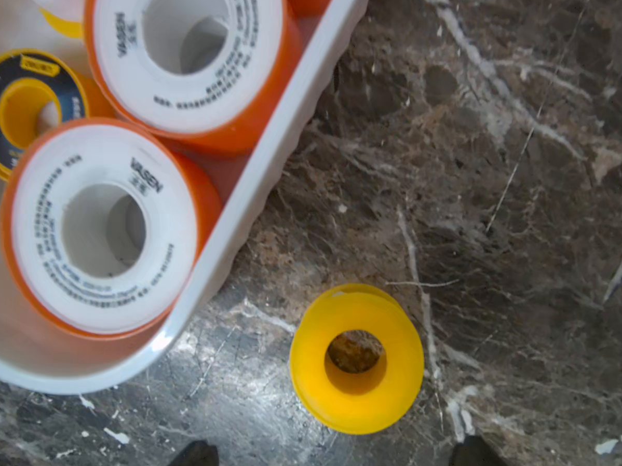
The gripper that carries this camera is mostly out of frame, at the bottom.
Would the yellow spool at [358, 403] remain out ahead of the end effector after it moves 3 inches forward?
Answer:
no
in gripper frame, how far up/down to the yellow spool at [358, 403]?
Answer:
down: 1.3 inches
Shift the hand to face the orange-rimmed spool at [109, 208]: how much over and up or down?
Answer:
left: 3.3 inches, then up: 1.8 inches
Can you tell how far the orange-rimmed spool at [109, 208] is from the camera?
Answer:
5.1 inches
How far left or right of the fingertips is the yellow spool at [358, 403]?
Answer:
right: 0.4 inches
